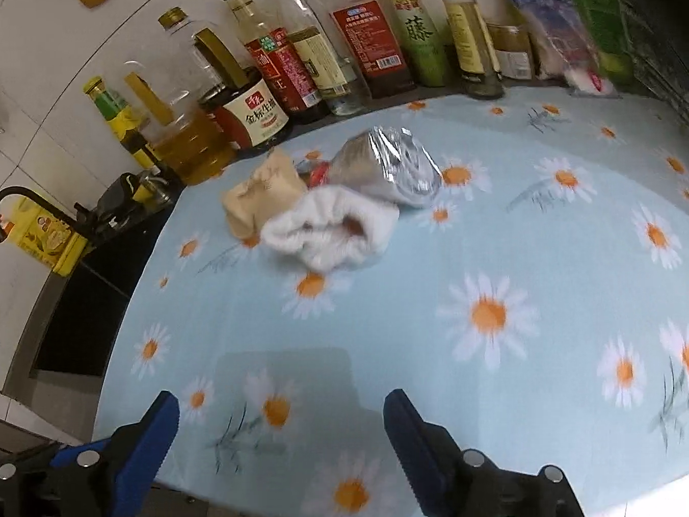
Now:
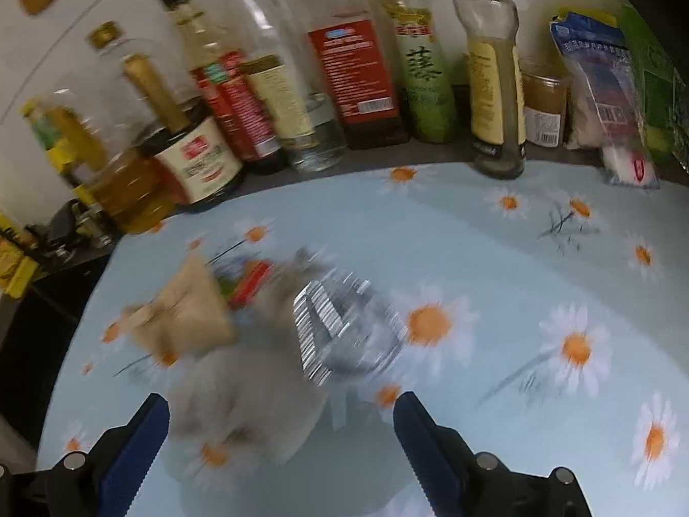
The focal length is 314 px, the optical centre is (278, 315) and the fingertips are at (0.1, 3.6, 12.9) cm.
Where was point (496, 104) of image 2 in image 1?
[472, 45]
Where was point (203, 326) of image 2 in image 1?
[290, 195]
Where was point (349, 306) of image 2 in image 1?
[400, 143]
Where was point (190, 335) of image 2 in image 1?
[280, 204]
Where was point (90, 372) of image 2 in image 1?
[167, 284]
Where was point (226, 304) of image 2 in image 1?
[305, 184]
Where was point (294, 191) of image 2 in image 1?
[337, 127]
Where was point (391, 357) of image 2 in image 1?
[437, 188]
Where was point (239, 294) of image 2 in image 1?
[313, 178]
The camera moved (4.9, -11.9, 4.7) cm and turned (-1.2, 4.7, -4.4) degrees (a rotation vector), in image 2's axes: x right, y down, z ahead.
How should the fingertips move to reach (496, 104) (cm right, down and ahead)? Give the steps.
Match in image 1: (472, 45)
Lens distortion: too large to triangulate
Depth by eye ≈ 15.0 cm
Right of the camera ≈ 16.3 cm
Down from the camera ≈ -15.8 cm
Offset = (right, down, depth) - fingertips = (16.3, -15.8, 15.0) - (0.1, 3.6, 12.9) = (16.2, -19.4, 2.1) cm
Would the fingertips close on that exact spot? no
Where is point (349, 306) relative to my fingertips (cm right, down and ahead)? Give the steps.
Match in image 1: (400, 143)
Lens distortion: too large to triangulate
Depth by eye ≈ 14.6 cm
Right of the camera = (x - centre x) * depth / focal length = (349 - 278) * 14.6 / 314 = 3.3 cm
Down from the camera = (y - centre y) * depth / focal length = (306 - 315) * 14.6 / 314 = -0.4 cm
Offset = (right, down, depth) - fingertips = (3.3, -0.4, 14.6) - (0.1, 3.6, 12.9) = (3.2, -4.0, 1.7) cm
Would the fingertips close on that exact spot? no
